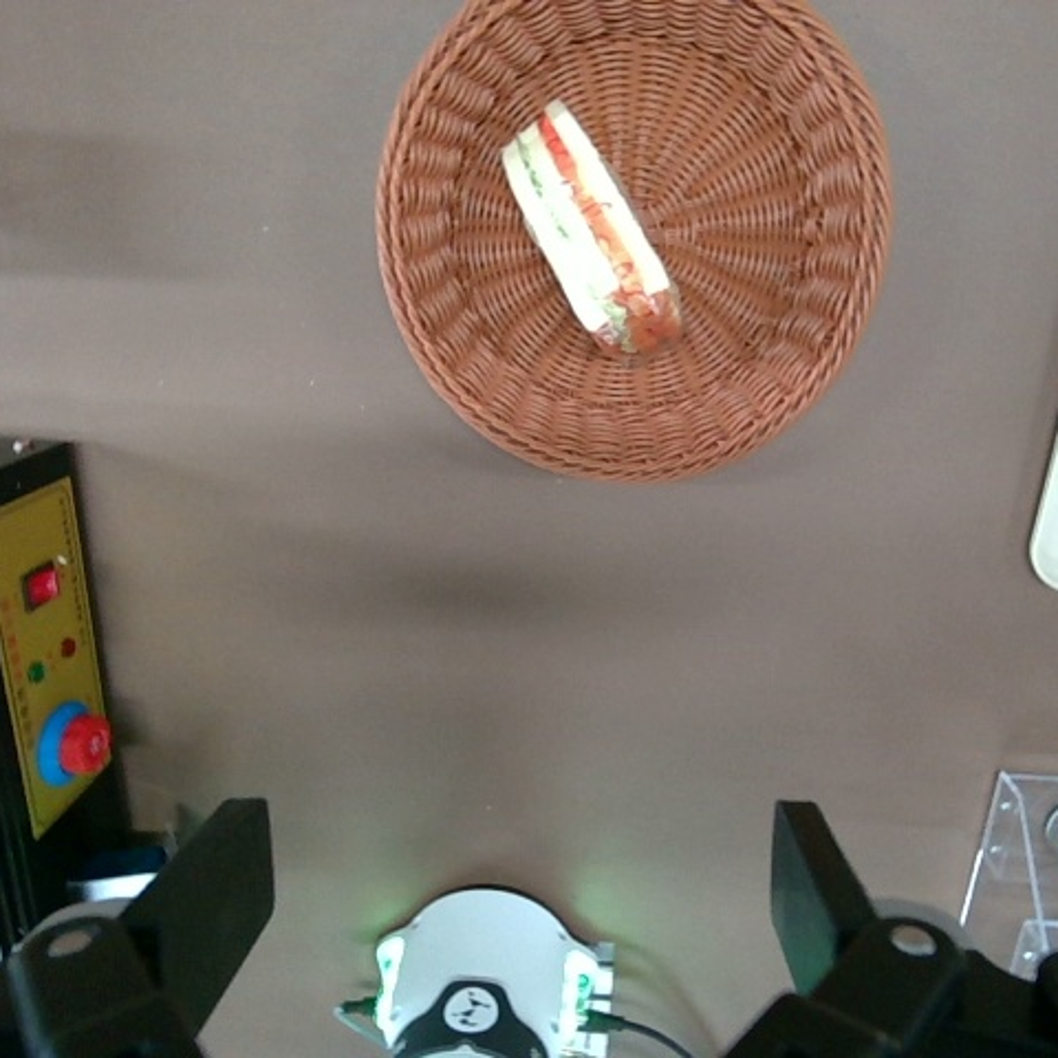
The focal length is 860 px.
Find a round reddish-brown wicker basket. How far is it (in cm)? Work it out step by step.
Pixel: (730, 109)
Opposite edges: (380, 240), (887, 240)
Size in the image = 887 - 380 = 507 px
Real size ~ 28.9 cm
Distance = focal length * real size / size in the image = 860 * 28.9 / 507 = 49.0 cm
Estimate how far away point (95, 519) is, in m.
0.614
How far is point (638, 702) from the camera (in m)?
0.655
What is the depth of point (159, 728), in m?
0.675
